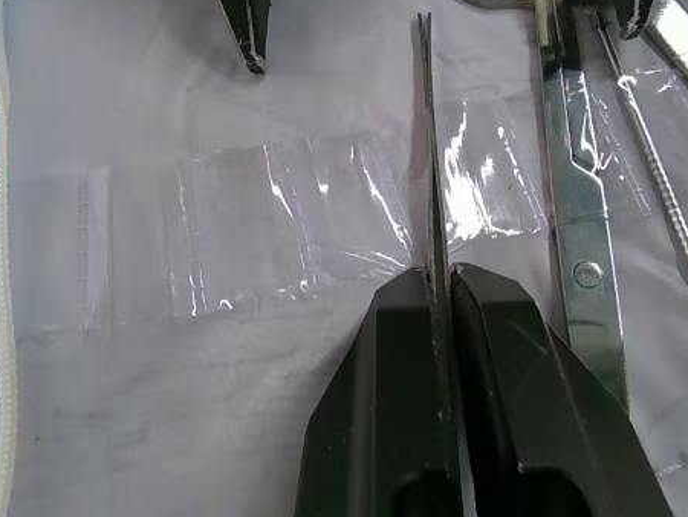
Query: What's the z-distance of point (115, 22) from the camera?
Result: It's 13.8 cm away.
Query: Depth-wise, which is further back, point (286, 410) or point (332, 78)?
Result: Point (332, 78) sits farther back.
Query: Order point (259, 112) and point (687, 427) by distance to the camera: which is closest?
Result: Point (687, 427) is the nearer one.
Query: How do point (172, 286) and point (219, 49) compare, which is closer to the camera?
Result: point (172, 286)
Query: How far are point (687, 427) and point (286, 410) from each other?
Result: Best guess: 6.1 cm.
